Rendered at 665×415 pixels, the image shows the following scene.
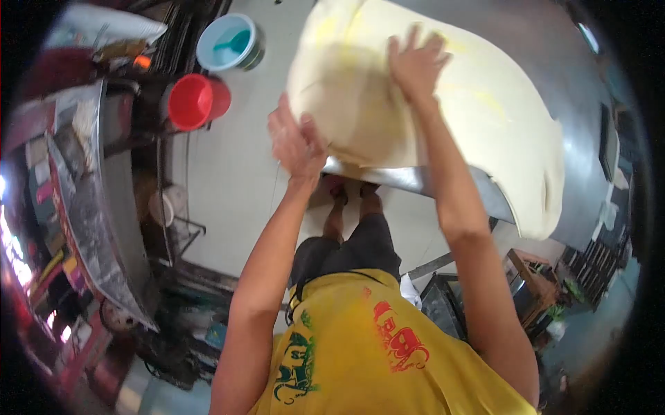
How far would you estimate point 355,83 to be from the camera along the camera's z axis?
31.2 cm

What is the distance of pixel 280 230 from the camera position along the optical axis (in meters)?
0.31

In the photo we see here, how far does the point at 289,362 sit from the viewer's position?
0.680 ft

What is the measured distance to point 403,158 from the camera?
36.6 centimetres

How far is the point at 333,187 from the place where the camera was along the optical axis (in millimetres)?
1281

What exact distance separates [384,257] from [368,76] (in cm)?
49.2

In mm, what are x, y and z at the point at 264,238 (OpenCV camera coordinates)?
(-86, 43, 310)

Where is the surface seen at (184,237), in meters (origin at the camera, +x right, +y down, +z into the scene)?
(-1.123, 0.230, 1.459)

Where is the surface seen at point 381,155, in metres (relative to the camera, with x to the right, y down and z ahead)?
(0.106, -0.097, 0.362)

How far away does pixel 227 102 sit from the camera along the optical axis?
1085 millimetres

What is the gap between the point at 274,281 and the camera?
0.28 meters

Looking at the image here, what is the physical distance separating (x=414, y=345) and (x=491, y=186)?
441 mm

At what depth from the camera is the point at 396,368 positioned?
0.17 meters

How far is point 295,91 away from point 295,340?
1.232 feet

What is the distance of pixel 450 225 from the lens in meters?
0.27

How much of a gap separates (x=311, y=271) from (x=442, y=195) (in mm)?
483

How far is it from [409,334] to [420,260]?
5.159ft
